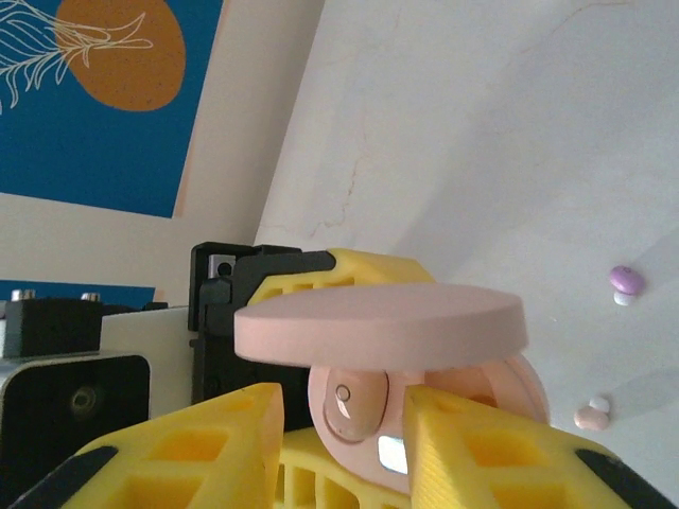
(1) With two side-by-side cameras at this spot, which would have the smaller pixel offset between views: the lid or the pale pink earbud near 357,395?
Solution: the pale pink earbud
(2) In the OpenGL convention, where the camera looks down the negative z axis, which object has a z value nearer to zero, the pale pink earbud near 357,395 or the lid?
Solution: the lid
